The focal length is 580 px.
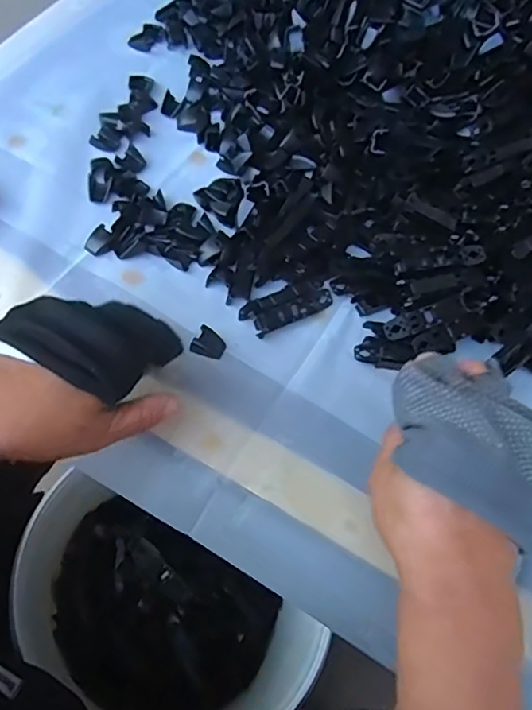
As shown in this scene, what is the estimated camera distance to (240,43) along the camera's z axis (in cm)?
55.4

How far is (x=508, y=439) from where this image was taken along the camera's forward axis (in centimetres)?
31.3

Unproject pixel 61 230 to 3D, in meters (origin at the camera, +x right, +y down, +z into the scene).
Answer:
(-0.159, -0.096, 0.436)

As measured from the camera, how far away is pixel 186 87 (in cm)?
52.9

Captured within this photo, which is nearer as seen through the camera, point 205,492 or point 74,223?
point 205,492

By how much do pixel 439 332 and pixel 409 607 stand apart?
7.74 inches

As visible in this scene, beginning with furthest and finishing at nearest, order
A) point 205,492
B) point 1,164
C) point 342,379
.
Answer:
1. point 1,164
2. point 342,379
3. point 205,492

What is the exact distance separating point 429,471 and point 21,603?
37.6 cm

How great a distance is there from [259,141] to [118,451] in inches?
11.36

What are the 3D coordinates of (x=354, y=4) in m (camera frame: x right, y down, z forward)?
(0.074, -0.305, 0.527)

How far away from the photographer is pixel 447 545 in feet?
0.957

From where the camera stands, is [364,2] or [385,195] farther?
[364,2]

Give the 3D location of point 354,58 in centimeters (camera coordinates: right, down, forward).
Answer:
(7.5, -26.1, 53.1)

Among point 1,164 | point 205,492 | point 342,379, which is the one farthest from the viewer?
point 1,164

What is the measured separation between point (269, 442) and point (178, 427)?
61mm

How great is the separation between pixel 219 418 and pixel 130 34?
399 mm

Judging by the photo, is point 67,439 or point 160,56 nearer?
point 67,439

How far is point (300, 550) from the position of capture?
0.370 metres

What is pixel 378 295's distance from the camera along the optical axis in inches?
17.59

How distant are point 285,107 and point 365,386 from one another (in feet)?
0.849

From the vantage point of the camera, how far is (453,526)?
0.295 meters

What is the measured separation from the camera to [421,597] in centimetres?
29.1

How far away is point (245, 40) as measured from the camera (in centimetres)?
55.3
